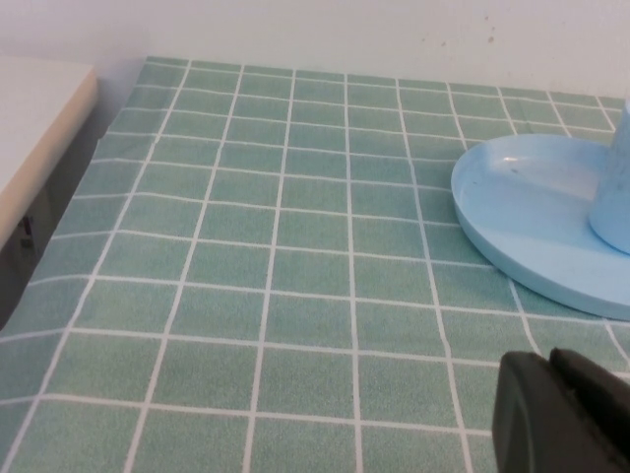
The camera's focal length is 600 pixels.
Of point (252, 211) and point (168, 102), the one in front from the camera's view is point (252, 211).
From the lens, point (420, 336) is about 325 mm away.
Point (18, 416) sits 265 mm from the camera.
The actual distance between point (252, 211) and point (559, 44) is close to 372 mm.
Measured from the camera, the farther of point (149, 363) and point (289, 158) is point (289, 158).
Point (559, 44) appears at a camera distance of 583 mm.
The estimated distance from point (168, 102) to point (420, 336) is 313 mm.
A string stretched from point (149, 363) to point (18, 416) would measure 60 mm.
